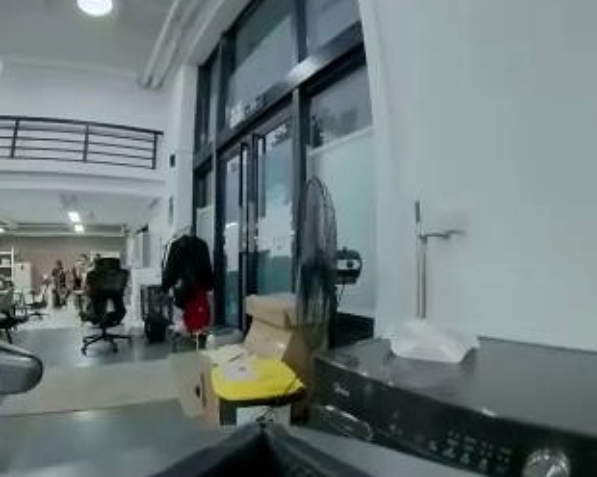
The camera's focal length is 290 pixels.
Q: Depth of the surface at x=311, y=158 from the viewer? Round it.
A: 243 cm
Q: So how far is the machine at pixel x=488, y=404 from the surface at x=79, y=70? Round it.
A: 722 cm
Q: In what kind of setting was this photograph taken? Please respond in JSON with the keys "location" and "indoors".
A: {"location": "open workspace or office", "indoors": true}
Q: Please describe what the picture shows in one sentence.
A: The picture shows a high-ceilinged indoor workspace with a black appliance, a large fan, cardboard packaging and a yellow-topped container in front of tall dark-framed glass doors, with office chairs and people farther back.
Q: Say which is nearer to the lens: the surface at x=54, y=370 or the surface at x=478, y=187.
A: The surface at x=478, y=187
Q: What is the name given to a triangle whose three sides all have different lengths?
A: It is called a scalene triangle.
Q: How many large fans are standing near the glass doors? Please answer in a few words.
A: One large fan.
Q: is the surface at x=235, y=18 behind the machine at pixel x=488, y=404 depth-wise
(yes/no)
A: Yes
